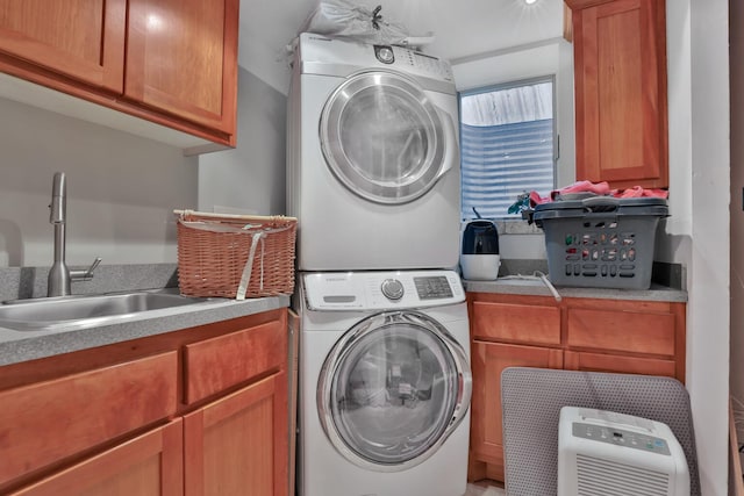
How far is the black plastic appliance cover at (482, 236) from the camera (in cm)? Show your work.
Endpoints: (462, 238), (499, 238)
Physical span ≈ 20.5 cm
Apparent span = 499 - 462 = 37 px
Focal length ≈ 380 px
Depth = focal length · physical span / apparent span = 380 · 20.5 / 37 = 210.5 cm
